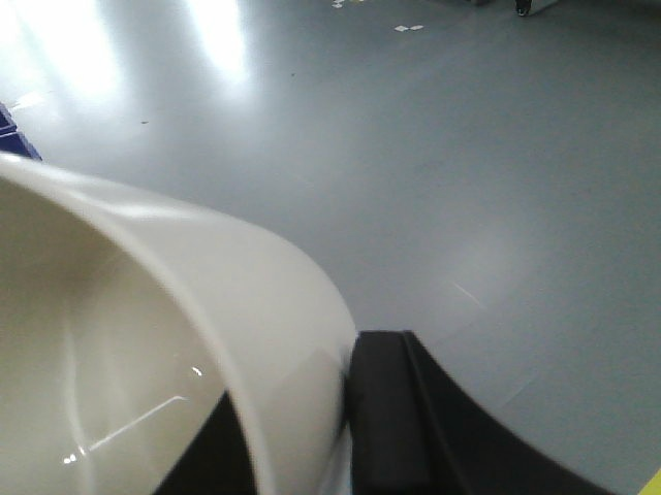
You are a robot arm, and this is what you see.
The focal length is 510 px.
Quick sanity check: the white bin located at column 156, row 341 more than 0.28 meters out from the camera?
No

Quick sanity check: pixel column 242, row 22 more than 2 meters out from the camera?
Yes

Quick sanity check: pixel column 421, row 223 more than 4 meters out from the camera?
No

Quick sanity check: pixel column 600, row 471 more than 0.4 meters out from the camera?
Yes

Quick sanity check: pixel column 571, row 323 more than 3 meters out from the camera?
No

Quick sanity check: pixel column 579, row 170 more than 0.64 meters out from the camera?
Yes

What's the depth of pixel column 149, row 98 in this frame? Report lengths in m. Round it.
Approx. 2.5 meters

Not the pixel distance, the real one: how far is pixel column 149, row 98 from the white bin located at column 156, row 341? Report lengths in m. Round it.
Approx. 2.5 meters

